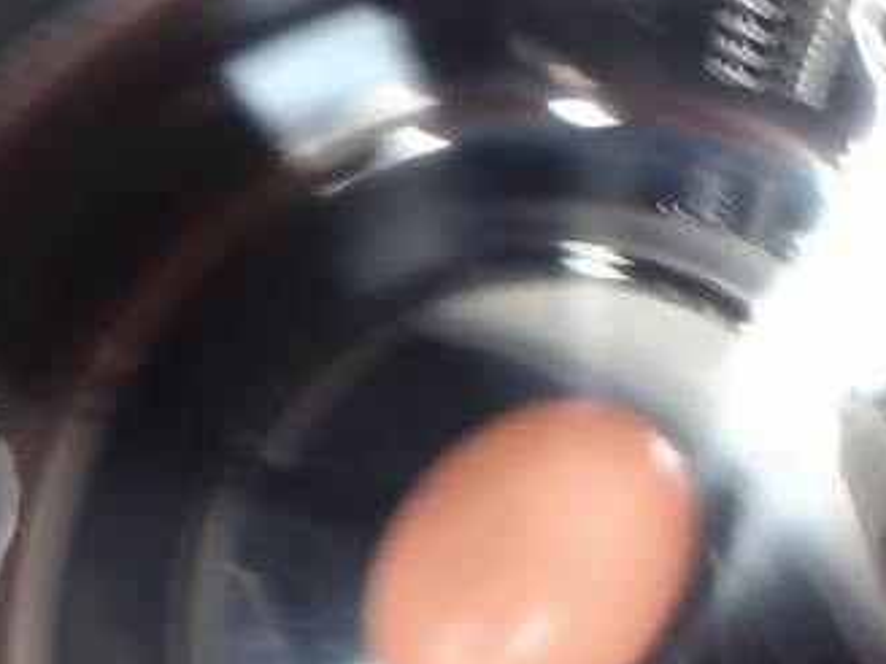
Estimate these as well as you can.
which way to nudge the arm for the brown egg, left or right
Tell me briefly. Hmm, right.
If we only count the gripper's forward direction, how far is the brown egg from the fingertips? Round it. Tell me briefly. Around 3 cm forward.
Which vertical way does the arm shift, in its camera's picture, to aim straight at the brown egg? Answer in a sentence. I'd say down.
